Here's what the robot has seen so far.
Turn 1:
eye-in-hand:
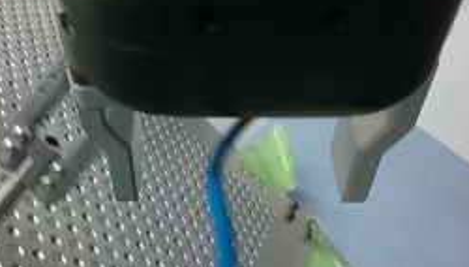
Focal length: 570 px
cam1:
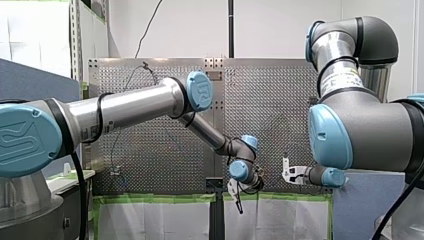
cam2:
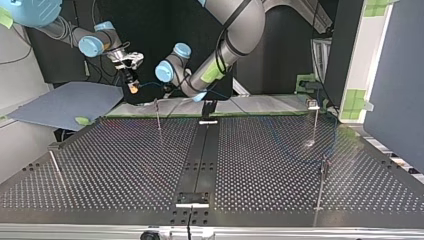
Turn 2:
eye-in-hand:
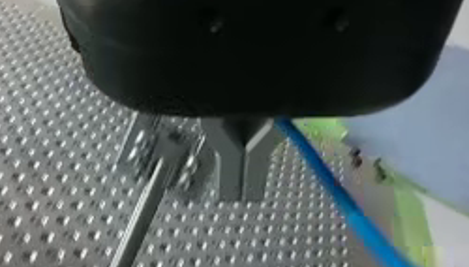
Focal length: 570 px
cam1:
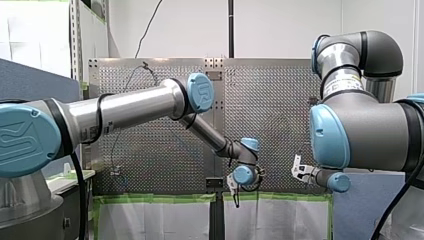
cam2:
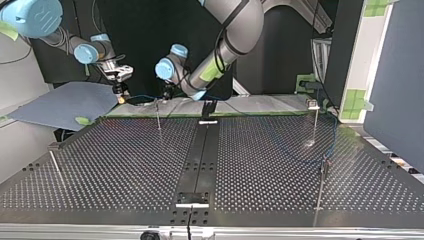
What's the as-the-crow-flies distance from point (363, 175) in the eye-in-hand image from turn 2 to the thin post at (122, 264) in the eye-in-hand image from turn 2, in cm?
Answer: The straight-line distance between point (363, 175) in the eye-in-hand image from turn 2 and the thin post at (122, 264) in the eye-in-hand image from turn 2 is 42.8 cm.
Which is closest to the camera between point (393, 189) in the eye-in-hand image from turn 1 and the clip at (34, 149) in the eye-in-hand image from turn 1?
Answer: Of the two, point (393, 189) in the eye-in-hand image from turn 1 and the clip at (34, 149) in the eye-in-hand image from turn 1, the one nearest the camera is the clip at (34, 149) in the eye-in-hand image from turn 1.
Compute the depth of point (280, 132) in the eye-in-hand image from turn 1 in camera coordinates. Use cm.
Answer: The estimated depth of point (280, 132) in the eye-in-hand image from turn 1 from the camera is 72.4 cm.
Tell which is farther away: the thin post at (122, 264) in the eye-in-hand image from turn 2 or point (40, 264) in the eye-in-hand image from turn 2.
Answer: Comparing the thin post at (122, 264) in the eye-in-hand image from turn 2 with point (40, 264) in the eye-in-hand image from turn 2, the object at greater depth is point (40, 264) in the eye-in-hand image from turn 2.
